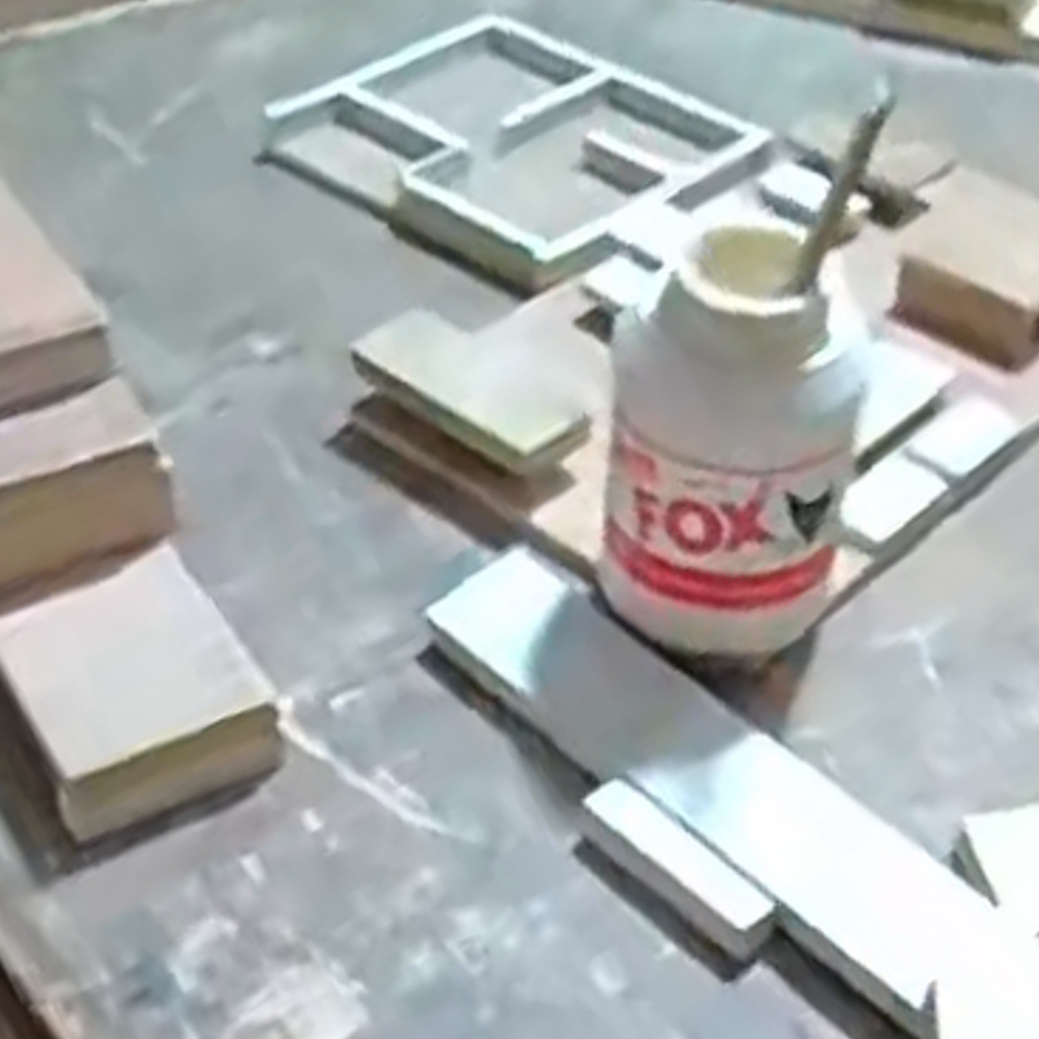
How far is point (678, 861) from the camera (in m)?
0.619
